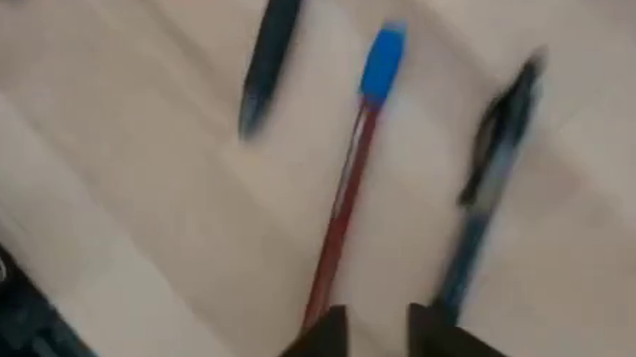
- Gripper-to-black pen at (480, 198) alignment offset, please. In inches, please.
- Right 1.5 in; up 0.6 in
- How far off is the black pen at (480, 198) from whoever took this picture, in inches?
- 6.2 in
